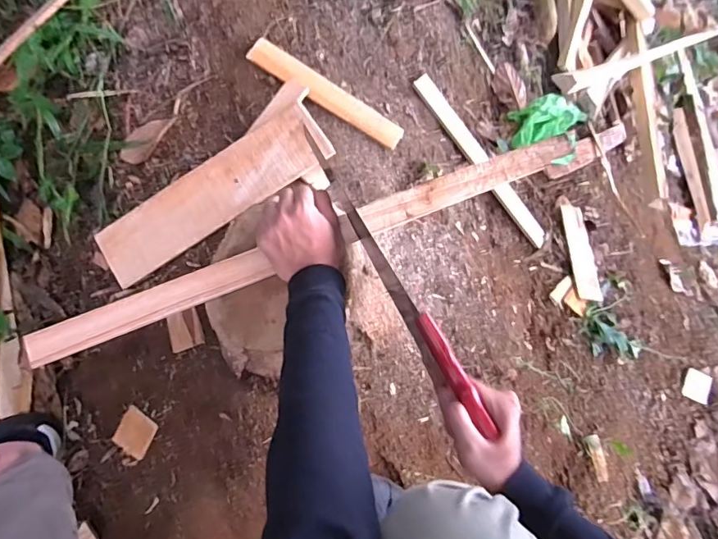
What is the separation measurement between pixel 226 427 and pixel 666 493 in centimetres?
82.9

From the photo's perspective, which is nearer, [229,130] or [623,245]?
[229,130]

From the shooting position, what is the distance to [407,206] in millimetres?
589

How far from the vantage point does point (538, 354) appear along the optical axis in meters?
0.840

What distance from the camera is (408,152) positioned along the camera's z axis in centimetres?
82.3

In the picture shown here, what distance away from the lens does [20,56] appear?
2.511ft

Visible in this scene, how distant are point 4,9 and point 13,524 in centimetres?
83.5

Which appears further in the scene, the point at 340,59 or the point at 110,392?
the point at 340,59

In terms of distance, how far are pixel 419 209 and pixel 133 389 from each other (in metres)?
0.499

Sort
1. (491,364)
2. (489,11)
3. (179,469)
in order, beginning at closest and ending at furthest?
(179,469), (491,364), (489,11)

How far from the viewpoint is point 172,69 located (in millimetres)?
799

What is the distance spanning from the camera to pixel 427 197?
59.3 cm

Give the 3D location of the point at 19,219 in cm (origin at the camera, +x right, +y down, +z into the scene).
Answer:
(-62.5, -9.2, 85.1)

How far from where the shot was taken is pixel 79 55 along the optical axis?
0.789 metres

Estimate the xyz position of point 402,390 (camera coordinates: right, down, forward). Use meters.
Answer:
(0.065, 0.182, 0.713)

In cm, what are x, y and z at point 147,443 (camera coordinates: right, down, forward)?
(-31.3, 25.6, 68.6)

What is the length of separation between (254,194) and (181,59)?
28.4 cm

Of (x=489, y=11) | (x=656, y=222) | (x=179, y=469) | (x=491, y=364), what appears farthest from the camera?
(x=656, y=222)

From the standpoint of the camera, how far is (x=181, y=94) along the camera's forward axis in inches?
31.18

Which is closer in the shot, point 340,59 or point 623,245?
point 340,59

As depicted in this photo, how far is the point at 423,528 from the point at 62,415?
2.364 feet

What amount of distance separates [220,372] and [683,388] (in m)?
0.918

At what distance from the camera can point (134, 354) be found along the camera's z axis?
2.333 feet
